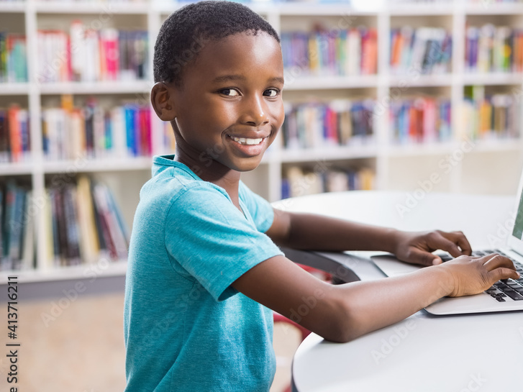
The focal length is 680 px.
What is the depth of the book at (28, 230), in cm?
295.3
